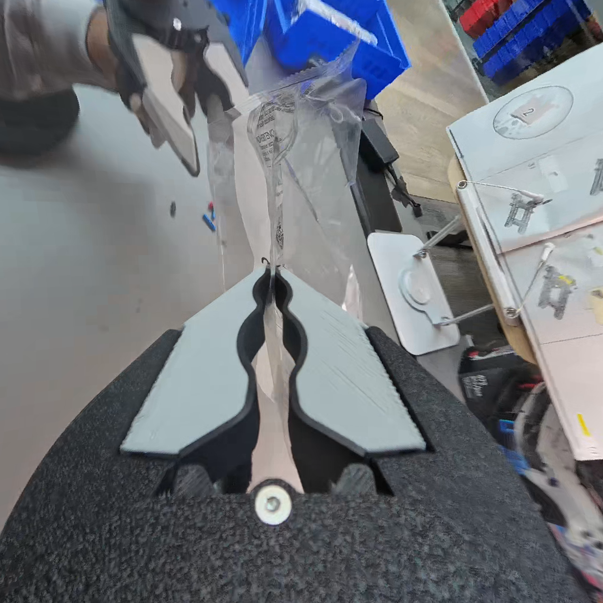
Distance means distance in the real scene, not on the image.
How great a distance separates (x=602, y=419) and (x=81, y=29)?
64.4 cm

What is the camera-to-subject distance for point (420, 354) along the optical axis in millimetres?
552

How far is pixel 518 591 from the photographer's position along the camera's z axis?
0.150 ft

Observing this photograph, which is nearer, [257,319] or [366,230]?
[257,319]

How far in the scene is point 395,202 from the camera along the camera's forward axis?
0.676m

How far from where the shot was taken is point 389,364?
0.086m

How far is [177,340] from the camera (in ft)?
0.291

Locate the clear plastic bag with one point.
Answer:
[291, 167]

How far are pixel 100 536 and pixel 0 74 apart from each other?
41.6cm

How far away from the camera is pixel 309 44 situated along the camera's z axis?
0.593 metres

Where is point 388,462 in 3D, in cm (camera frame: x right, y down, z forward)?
(1.7, 3.1, 6.4)

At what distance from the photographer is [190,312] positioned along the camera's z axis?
1.181 ft

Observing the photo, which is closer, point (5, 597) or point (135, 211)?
point (5, 597)

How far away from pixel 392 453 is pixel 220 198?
0.454ft

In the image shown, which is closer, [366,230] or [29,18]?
[29,18]

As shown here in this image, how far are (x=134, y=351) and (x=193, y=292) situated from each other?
9.4cm

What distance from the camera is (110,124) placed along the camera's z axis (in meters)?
0.378

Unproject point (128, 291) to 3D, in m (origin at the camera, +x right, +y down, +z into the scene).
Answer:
(-0.187, -0.012, 0.330)
